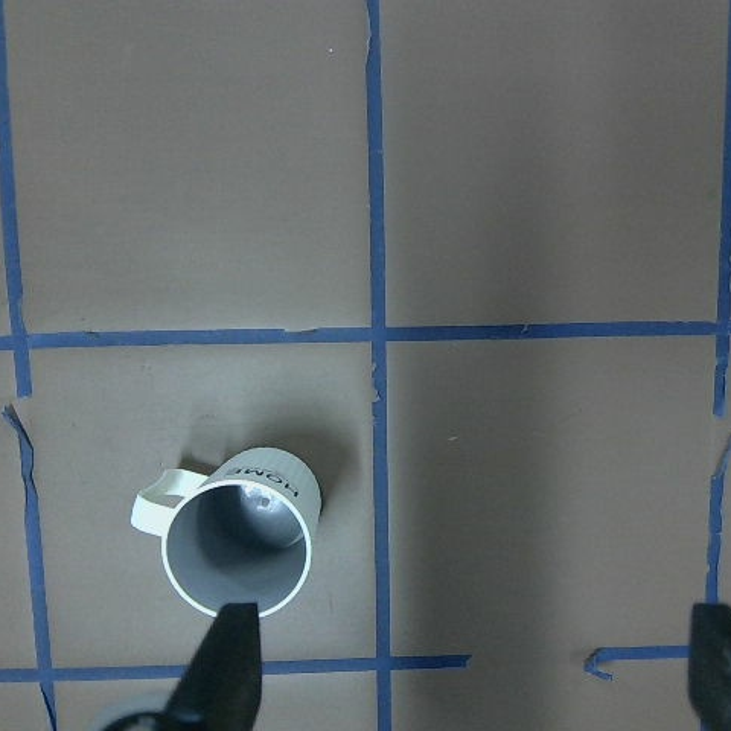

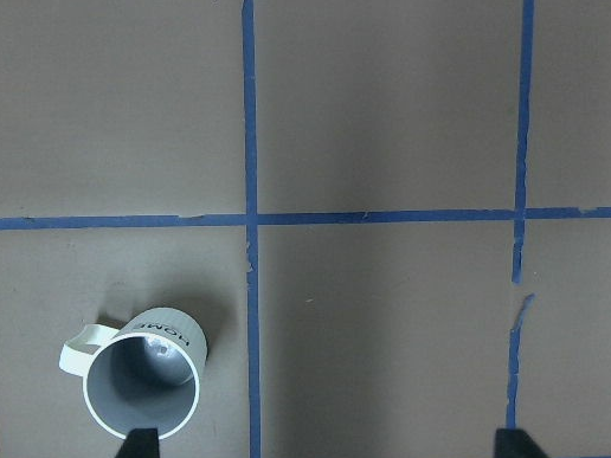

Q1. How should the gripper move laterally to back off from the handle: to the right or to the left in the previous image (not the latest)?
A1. right

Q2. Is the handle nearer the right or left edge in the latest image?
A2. left

